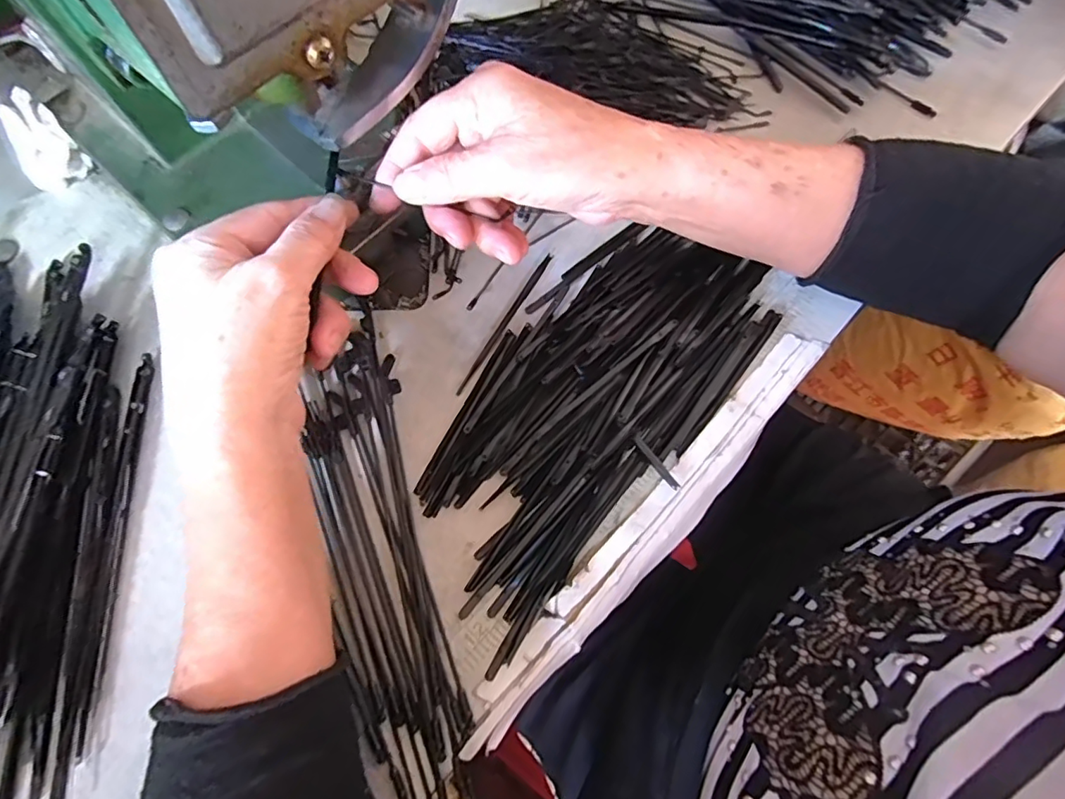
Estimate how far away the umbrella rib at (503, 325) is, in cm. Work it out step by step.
Endpoints: (549, 254), (456, 394)
Real span ≈ 9.4 cm
Span in pixels = sqrt((549 - 456)^2 + (394 - 254)^2) = 168 px
Focal length ≈ 550 px
Depth = focal length * real span / span in pixels = 550 * 9.4 / 168 = 30.8 cm
